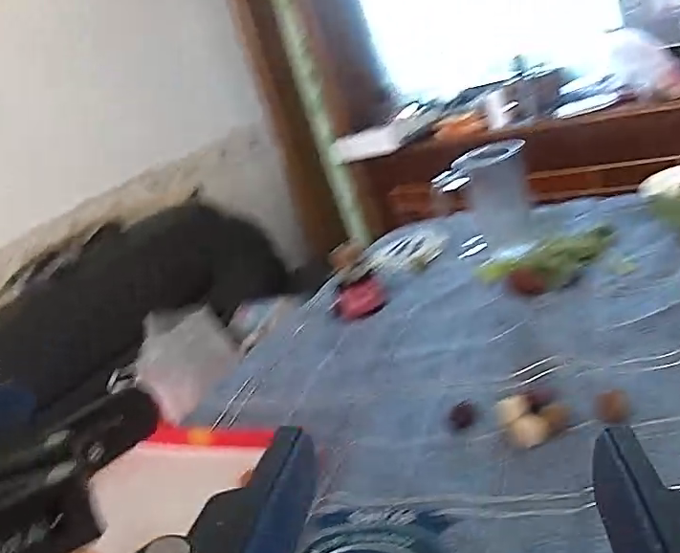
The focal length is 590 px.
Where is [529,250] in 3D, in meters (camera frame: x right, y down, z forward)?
(0.233, -0.033, 0.701)

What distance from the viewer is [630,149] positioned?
1062 mm

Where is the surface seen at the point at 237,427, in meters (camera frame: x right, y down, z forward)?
(-0.109, 0.153, 0.588)

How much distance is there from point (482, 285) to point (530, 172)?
63.9 cm

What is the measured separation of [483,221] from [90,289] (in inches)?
40.13

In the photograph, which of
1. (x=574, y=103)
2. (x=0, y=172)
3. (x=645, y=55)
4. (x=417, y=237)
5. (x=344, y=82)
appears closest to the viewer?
(x=417, y=237)

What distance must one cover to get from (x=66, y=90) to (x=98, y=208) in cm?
35.3

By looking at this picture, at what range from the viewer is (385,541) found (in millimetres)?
366

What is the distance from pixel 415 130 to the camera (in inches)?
55.57

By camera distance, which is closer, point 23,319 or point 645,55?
point 645,55

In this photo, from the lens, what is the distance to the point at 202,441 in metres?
0.54

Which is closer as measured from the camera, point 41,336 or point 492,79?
point 41,336

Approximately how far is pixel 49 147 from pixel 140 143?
0.30m

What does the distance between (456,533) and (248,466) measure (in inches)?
8.56

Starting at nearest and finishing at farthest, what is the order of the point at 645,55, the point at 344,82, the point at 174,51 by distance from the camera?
the point at 645,55
the point at 344,82
the point at 174,51

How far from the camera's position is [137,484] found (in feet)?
1.71

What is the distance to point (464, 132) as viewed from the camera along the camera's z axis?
131.8cm

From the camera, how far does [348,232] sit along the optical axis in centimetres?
194.2

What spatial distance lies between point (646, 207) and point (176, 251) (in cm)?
116.2

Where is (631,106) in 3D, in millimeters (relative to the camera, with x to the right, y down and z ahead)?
(572, -349, 1041)

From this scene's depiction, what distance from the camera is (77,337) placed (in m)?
1.28

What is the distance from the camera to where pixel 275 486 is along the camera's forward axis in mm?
99

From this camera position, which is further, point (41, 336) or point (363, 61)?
point (363, 61)
